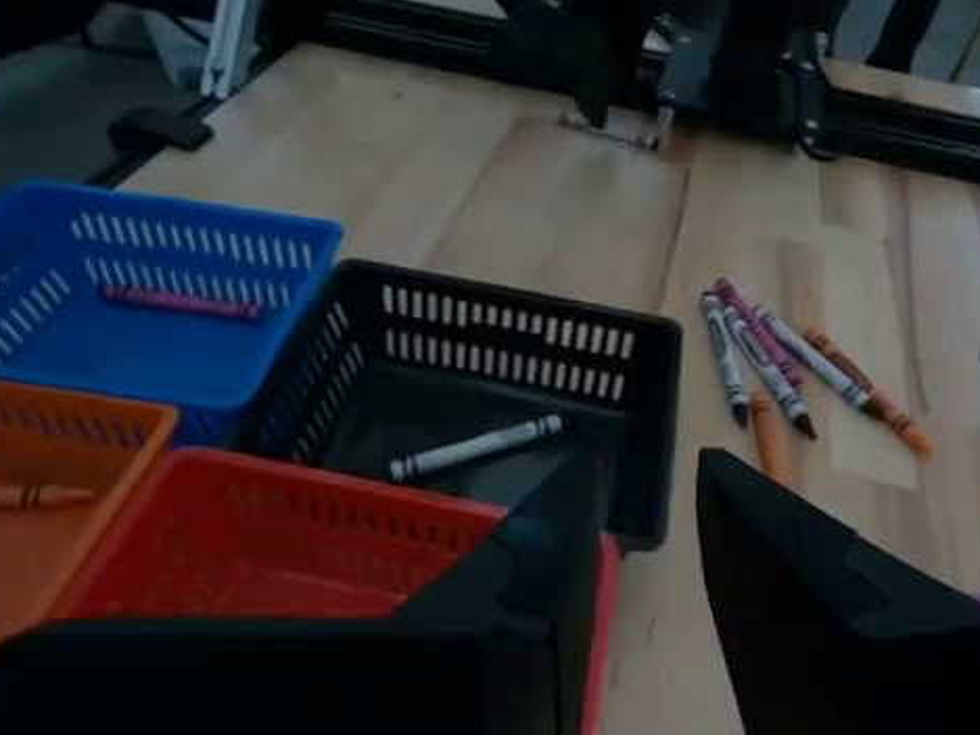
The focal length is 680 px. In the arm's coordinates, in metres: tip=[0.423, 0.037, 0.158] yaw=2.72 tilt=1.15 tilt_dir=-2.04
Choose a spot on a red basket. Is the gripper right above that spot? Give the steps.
Red basket: at (251, 531)
Where the gripper would land: below the picture
Offset right in the picture ~ -0.112 m
Offset up in the picture ~ 0.065 m
Picture right, in the arm's axes = (cos(yaw), sin(yaw)) = (cos(2.72), sin(2.72)) = (-0.912, 0.409)
Picture up, in the arm's axes = (-sin(yaw), cos(yaw)) = (-0.409, -0.912)
Move = offset right * picture right + offset up * picture up = -0.112 * (-0.912, 0.409) + 0.065 * (-0.409, -0.912) = (0.076, -0.105) m
New position = tip + move = (0.423, 0.037) + (0.076, -0.105) = (0.499, -0.068) m
Distance to move = sqrt(0.076**2 + (-0.105)**2) = 0.130 m
Lined up (within 0.02 m)? 0.130 >= 0.02, so no
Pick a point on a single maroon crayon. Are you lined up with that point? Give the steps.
Single maroon crayon: at (182, 303)
Where the gripper would land: below the picture
Offset right in the picture ~ -0.192 m
Offset up in the picture ~ 0.193 m
Picture right, in the arm's axes = (cos(yaw), sin(yaw)) = (cos(2.72), sin(2.72)) = (-0.912, 0.409)
Picture up, in the arm's axes = (-sin(yaw), cos(yaw)) = (-0.409, -0.912)
Move = offset right * picture right + offset up * picture up = -0.192 * (-0.912, 0.409) + 0.193 * (-0.409, -0.912) = (0.096, -0.255) m
New position = tip + move = (0.423, 0.037) + (0.096, -0.255) = (0.519, -0.218) m
Distance to move = sqrt(0.096**2 + (-0.255)**2) = 0.272 m
Lined up (within 0.02 m)? 0.272 >= 0.02, so no
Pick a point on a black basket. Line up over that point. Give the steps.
Black basket: at (502, 349)
Where the gripper would land: below the picture
Offset right in the picture ~ -0.031 m
Offset up in the picture ~ 0.162 m
Picture right, in the arm's axes = (cos(yaw), sin(yaw)) = (cos(2.72), sin(2.72)) = (-0.912, 0.409)
Picture up, in the arm's axes = (-sin(yaw), cos(yaw)) = (-0.409, -0.912)
Move = offset right * picture right + offset up * picture up = -0.031 * (-0.912, 0.409) + 0.162 * (-0.409, -0.912) = (-0.038, -0.160) m
New position = tip + move = (0.423, 0.037) + (-0.038, -0.160) = (0.385, -0.123) m
Distance to move = sqrt((-0.038)**2 + (-0.160)**2) = 0.164 m
Lined up before the move (within 0.02 m)? 0.164 >= 0.02, so no
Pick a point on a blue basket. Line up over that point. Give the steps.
Blue basket: at (105, 276)
Where the gripper would land: below the picture
Offset right in the picture ~ -0.234 m
Offset up in the picture ~ 0.203 m
Picture right, in the arm's axes = (cos(yaw), sin(yaw)) = (cos(2.72), sin(2.72)) = (-0.912, 0.409)
Picture up, in the arm's axes = (-sin(yaw), cos(yaw)) = (-0.409, -0.912)
Move = offset right * picture right + offset up * picture up = -0.234 * (-0.912, 0.409) + 0.203 * (-0.409, -0.912) = (0.130, -0.281) m
New position = tip + move = (0.423, 0.037) + (0.130, -0.281) = (0.553, -0.244) m
Distance to move = sqrt(0.130**2 + (-0.281)**2) = 0.310 m
Lined up before the move (within 0.02 m)? 0.310 >= 0.02, so no
